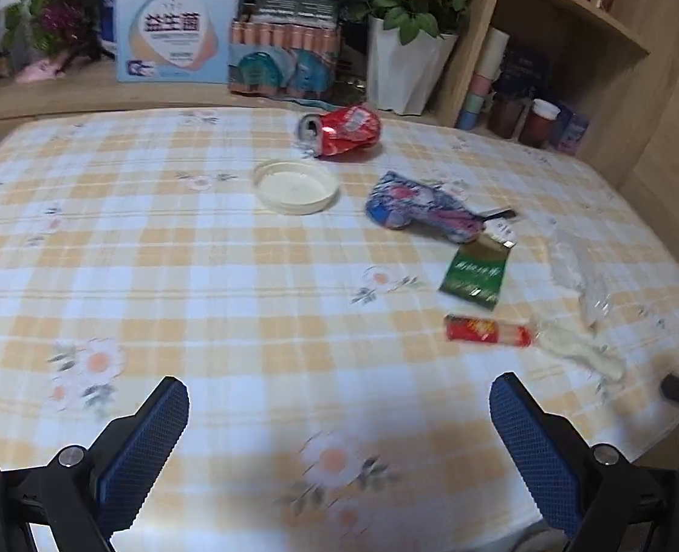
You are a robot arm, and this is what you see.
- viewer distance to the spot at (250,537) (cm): 17.0
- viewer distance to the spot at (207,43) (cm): 61.0
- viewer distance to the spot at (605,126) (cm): 69.2
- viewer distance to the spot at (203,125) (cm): 47.3
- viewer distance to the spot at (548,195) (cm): 53.7
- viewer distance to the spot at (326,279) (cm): 31.7
